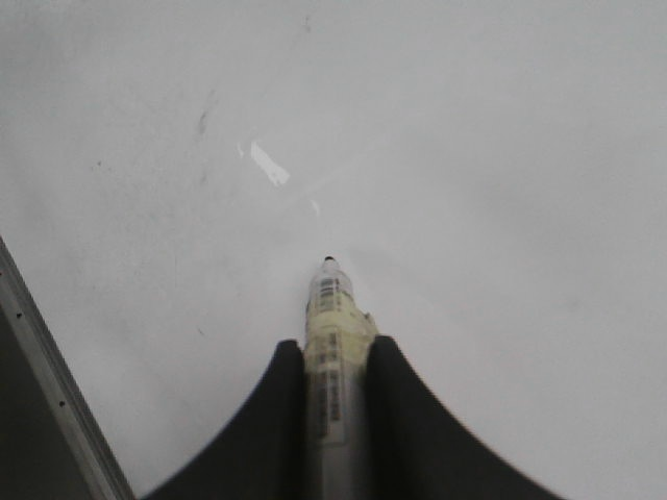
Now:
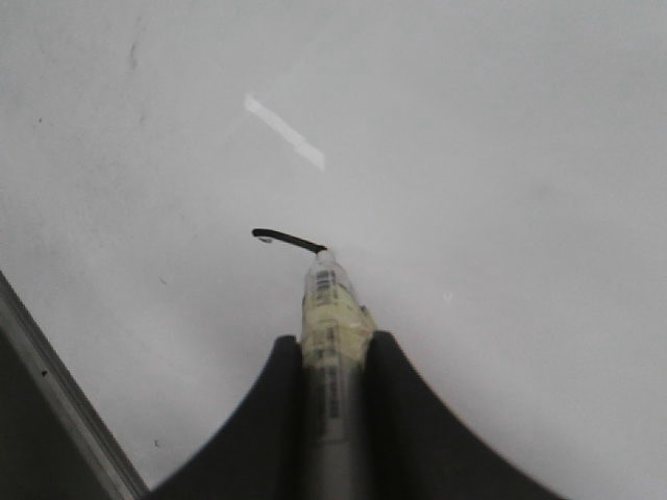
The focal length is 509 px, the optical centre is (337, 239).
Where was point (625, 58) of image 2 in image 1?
out of view
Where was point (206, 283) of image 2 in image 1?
hidden
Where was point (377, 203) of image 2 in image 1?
[473, 313]
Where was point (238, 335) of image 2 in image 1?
hidden
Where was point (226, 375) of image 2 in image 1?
hidden
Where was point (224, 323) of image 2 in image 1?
hidden
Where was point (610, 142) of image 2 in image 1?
out of view
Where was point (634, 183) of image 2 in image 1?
out of view
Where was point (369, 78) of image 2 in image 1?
[476, 206]
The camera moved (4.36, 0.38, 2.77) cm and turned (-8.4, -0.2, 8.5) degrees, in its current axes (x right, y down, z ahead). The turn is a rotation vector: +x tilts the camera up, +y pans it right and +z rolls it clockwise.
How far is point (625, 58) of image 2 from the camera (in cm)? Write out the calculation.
Same point in image 1: out of view, so can't triangulate
Depth by eye ~ 14.7 cm
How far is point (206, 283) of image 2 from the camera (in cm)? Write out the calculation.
Same point in image 1: hidden, so can't triangulate
Depth by eye ~ 21.8 cm
